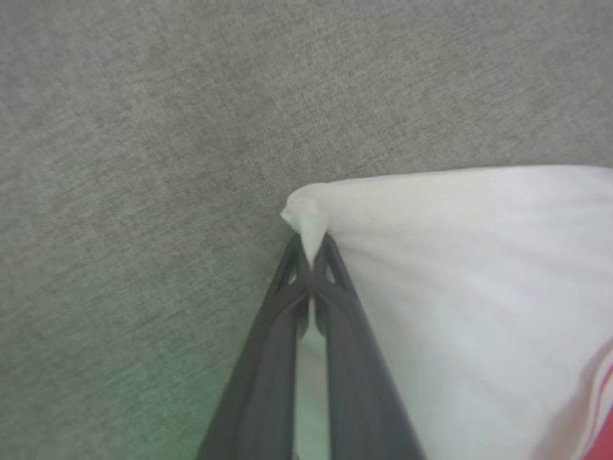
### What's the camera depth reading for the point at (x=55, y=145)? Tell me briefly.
83 mm from the camera.

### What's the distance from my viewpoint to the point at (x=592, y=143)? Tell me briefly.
Estimated at 94 mm.

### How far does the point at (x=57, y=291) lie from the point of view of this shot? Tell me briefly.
I'd estimate 84 mm.

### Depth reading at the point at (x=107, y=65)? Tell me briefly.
The depth is 83 mm.

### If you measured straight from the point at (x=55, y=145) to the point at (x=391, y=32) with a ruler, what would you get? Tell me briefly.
My estimate is 97 mm.

